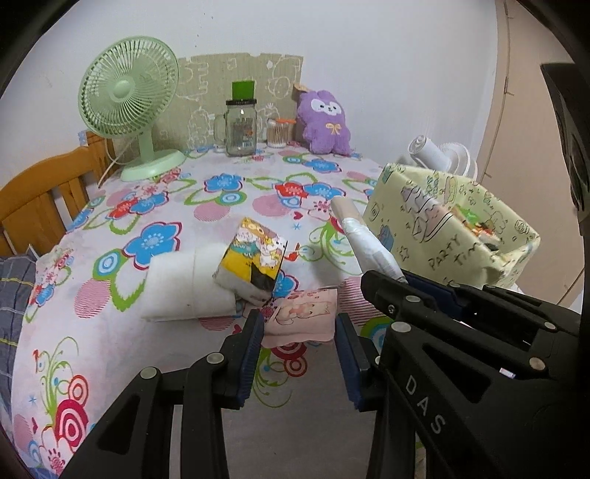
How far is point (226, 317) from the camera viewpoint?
180 mm

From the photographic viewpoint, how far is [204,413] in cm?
5.0

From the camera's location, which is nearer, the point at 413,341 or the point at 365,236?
the point at 413,341

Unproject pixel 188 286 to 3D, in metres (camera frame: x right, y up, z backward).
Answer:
(-0.090, -0.024, -0.172)

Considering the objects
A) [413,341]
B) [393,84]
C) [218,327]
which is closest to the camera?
[413,341]

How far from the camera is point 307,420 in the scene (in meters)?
0.124

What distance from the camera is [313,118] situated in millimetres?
515

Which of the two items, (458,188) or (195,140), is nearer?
(458,188)

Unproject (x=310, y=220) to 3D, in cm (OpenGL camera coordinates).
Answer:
(1.8, 4.9, -29.8)

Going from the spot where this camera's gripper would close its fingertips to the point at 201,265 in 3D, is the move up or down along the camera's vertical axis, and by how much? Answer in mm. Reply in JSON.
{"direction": "up", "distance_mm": 27}

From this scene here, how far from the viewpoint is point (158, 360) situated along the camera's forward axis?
0.462 feet

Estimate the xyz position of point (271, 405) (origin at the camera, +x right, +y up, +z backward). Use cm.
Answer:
(-1.7, -10.1, -13.0)

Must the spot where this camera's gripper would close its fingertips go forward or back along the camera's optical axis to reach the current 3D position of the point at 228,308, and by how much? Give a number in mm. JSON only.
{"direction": "forward", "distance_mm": 43}

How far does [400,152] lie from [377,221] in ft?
2.473

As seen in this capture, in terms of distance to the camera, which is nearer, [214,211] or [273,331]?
[273,331]

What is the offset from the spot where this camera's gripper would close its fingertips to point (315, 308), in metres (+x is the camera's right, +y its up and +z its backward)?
(0.011, 0.004, -0.004)

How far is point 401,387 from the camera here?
54 millimetres

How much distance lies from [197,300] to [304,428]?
12.6 centimetres

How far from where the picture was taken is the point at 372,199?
24.0 cm

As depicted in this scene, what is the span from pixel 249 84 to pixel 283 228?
38.1cm

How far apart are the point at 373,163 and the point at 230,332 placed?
0.547 metres

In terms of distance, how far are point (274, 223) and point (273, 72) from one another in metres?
0.516

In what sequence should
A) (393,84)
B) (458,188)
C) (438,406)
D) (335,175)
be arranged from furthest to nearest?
(393,84) → (335,175) → (458,188) → (438,406)

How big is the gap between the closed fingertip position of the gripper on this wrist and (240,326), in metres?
0.068

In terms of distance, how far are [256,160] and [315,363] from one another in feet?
1.476

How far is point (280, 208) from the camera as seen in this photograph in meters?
0.315

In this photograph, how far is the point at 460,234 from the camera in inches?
5.30
